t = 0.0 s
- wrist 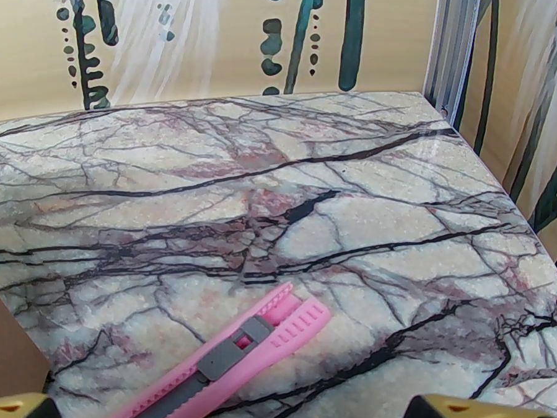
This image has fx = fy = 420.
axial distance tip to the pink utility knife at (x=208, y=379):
2.3 inches
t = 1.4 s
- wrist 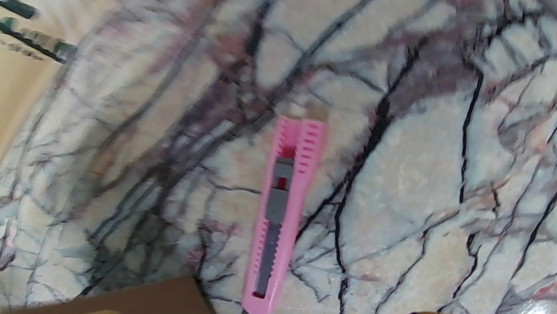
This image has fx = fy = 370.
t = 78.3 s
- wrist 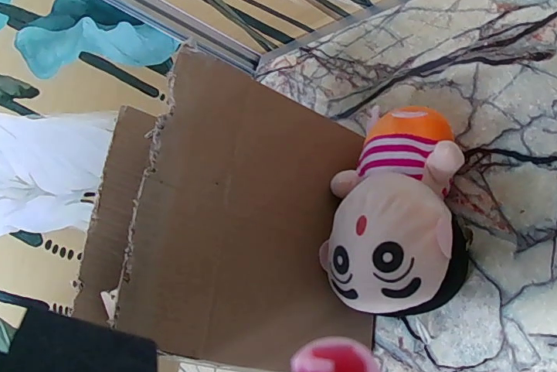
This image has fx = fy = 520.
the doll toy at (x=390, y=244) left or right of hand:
Right
